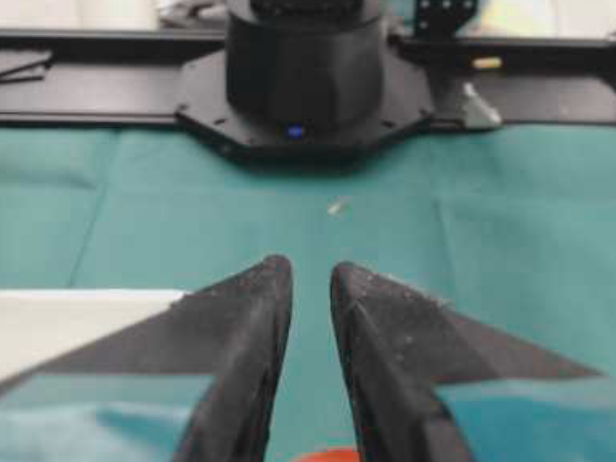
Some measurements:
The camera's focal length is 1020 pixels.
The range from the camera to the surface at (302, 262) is 0.663 m.
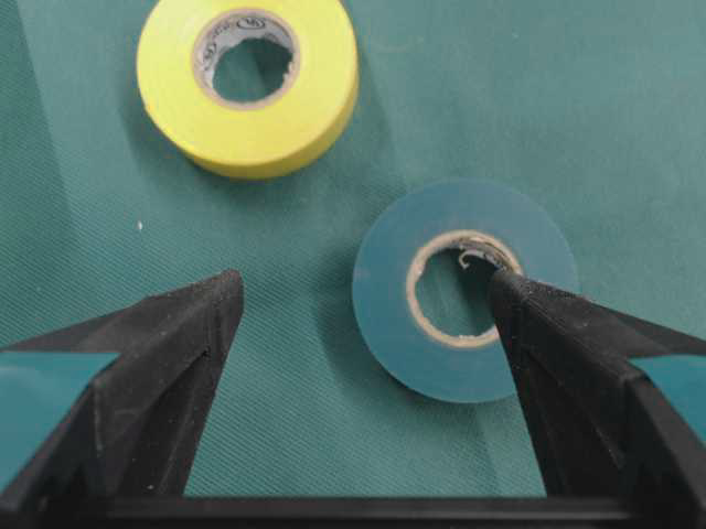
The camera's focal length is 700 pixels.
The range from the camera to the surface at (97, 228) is 0.245 m.
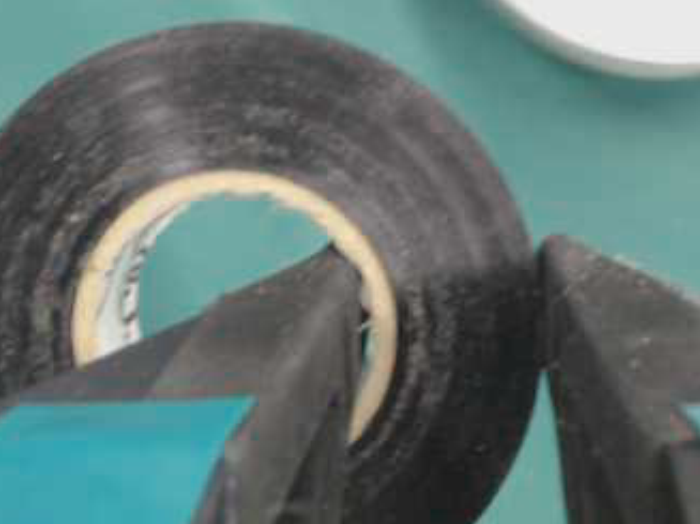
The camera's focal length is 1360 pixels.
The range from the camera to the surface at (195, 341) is 0.112 m.
